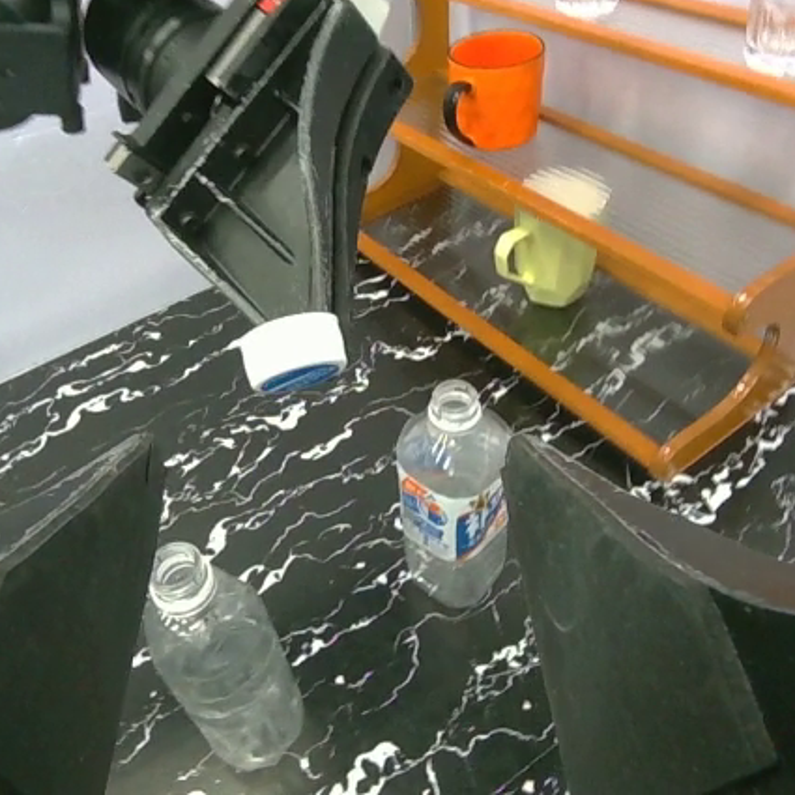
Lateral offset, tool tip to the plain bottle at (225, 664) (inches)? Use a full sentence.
Taken left-right from the claw, the plain bottle at (225, 664) is located 2.1 in to the left.
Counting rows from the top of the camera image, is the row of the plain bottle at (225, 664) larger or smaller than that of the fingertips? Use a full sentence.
The row number is larger for the plain bottle at (225, 664).
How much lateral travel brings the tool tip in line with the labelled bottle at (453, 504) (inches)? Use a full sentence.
For the fingers to line up with the labelled bottle at (453, 504), the hand should shift 2.9 in to the right.
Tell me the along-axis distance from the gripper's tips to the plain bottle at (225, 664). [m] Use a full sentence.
For the fingertips to be even with the plain bottle at (225, 664), the arm must advance 0.038 m.
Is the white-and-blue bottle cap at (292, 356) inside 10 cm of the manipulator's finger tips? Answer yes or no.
Yes
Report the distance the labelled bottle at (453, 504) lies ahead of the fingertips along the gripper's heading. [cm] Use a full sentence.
In the gripper's forward direction, the gap from the tips to the labelled bottle at (453, 504) measures 13.4 cm.
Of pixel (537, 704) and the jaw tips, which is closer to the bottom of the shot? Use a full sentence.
Pixel (537, 704) is closer to the bottom edge than the jaw tips.
